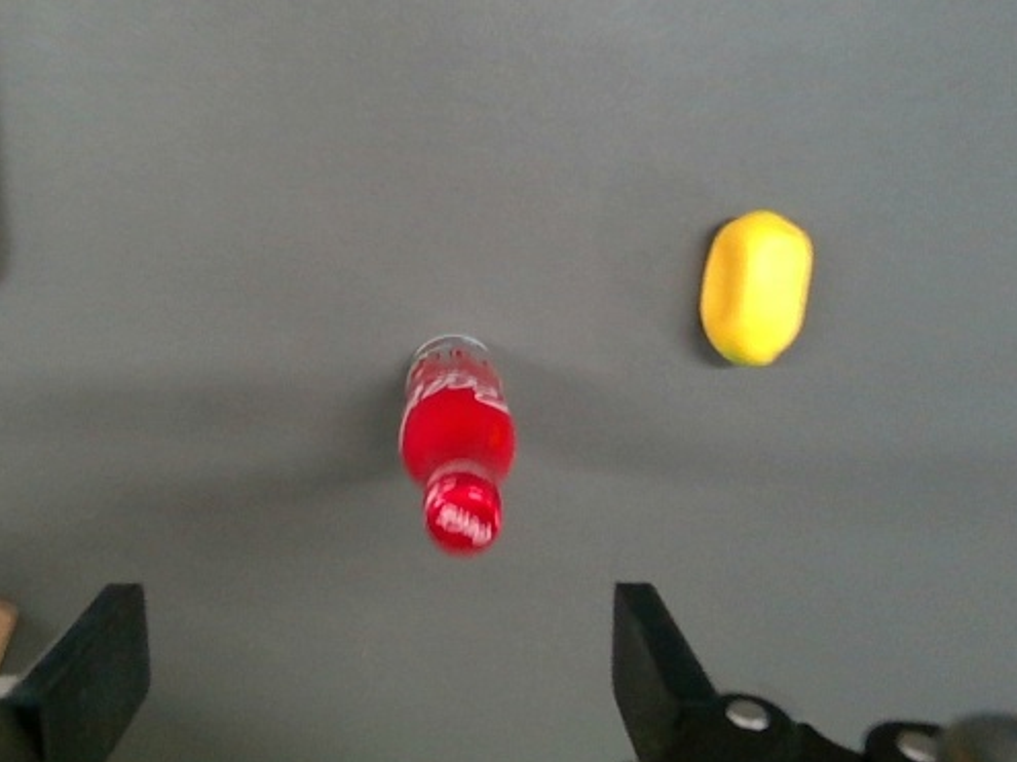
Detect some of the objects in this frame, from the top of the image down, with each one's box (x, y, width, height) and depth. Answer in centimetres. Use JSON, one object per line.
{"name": "yellow lemon", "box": [701, 209, 113, 157], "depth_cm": 40.5}
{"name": "red soda bottle", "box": [399, 335, 117, 218], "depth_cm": 30.4}

